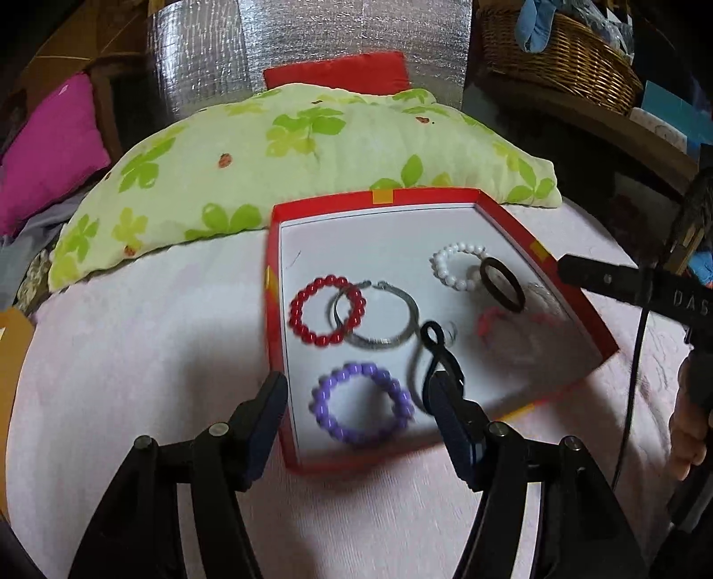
How far into the scene is the leaf-print pillow at x=289, y=151, counting from the camera?
approximately 0.273 metres
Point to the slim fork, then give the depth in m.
no slim fork in view
Straight-line distance, the surface at x=444, y=233 to the surface at x=272, y=169?
approximately 0.206 metres
